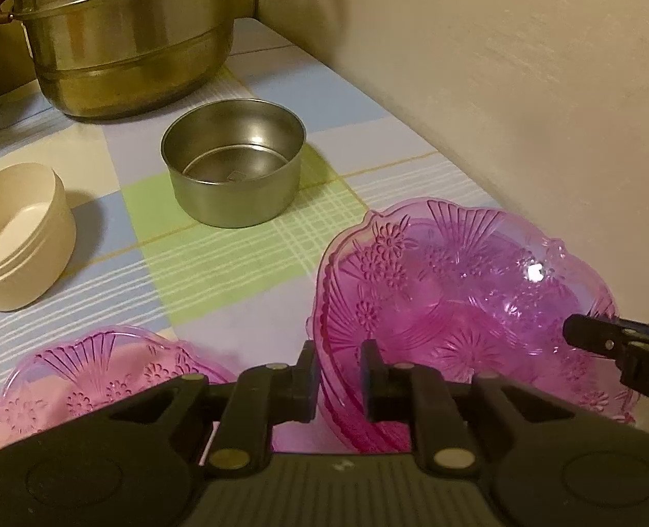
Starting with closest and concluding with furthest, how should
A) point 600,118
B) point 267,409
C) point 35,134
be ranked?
1. point 267,409
2. point 600,118
3. point 35,134

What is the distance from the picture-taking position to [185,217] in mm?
289

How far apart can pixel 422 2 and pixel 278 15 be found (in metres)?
0.32

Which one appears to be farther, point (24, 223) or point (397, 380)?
point (24, 223)

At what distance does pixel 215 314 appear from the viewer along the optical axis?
0.793 feet

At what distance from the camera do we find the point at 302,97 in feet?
1.36

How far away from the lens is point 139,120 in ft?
1.20

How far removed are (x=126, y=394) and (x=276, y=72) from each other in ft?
1.36

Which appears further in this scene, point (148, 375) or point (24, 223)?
point (24, 223)

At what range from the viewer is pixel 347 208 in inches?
12.29

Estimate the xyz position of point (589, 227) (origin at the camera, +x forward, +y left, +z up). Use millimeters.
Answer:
(264, -220, 29)

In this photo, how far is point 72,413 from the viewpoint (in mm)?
175

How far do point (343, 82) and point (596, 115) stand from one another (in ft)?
1.03

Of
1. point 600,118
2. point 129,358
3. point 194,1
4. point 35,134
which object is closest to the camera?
point 129,358

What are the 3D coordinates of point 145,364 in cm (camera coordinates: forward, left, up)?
(18.6, 9.6, -5.4)

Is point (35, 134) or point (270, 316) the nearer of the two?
point (270, 316)

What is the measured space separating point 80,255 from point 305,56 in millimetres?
398

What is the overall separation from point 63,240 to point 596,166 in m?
0.41

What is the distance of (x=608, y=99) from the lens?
208 mm

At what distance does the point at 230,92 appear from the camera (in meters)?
0.41

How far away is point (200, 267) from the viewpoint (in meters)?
0.26

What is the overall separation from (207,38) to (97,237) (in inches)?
9.61

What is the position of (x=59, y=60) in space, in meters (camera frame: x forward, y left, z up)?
(0.285, 0.277, 0.205)
